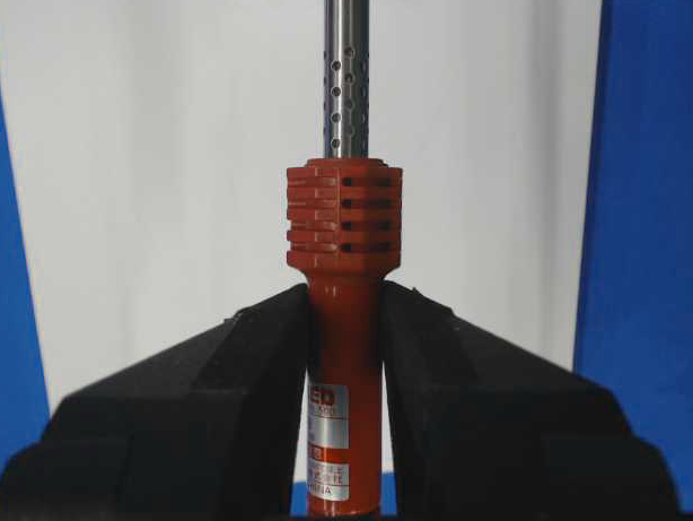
Find which of the soldering iron and pixel (610, 200) lies farther from the camera.
Farther: pixel (610, 200)
Compute the depth of pixel (383, 119) in camera coordinates.
Roughly 11.6 inches from the viewpoint.
Please verify whether the lens is less than 30 inches from pixel (666, 304).
Yes
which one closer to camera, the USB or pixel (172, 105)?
I can't tell, because I don't see any USB.
